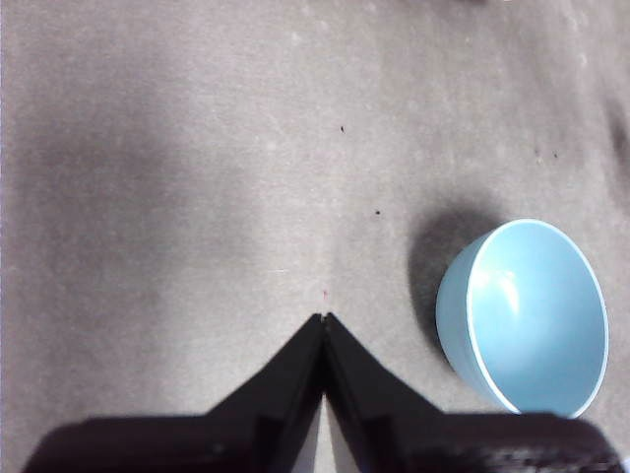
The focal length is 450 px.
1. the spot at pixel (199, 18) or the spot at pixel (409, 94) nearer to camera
spot at pixel (199, 18)
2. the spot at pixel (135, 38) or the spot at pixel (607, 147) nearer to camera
spot at pixel (135, 38)
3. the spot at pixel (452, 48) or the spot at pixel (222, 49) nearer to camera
spot at pixel (222, 49)
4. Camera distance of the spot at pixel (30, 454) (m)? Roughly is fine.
0.19
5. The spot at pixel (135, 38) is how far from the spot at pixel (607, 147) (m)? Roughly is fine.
0.42
